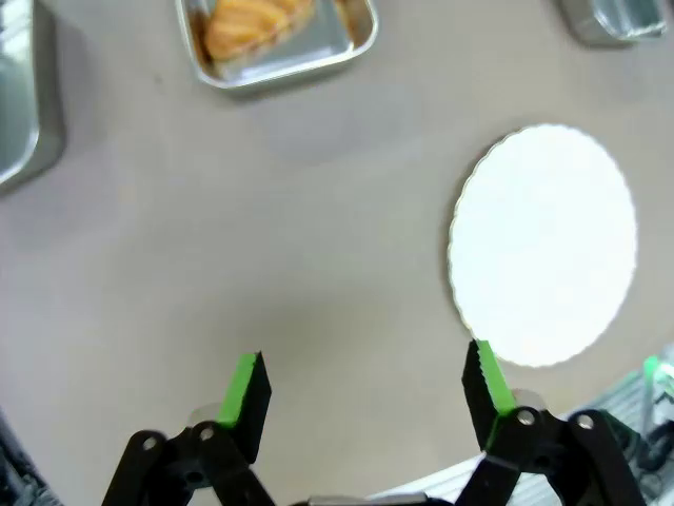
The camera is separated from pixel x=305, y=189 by 11.4 in.
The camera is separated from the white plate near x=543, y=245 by 12.2 in.
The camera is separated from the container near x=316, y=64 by 9.2 in.
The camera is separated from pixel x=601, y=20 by 9.4 in.
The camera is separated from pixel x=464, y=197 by 11.4 in.
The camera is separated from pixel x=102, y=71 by 10.0 in.
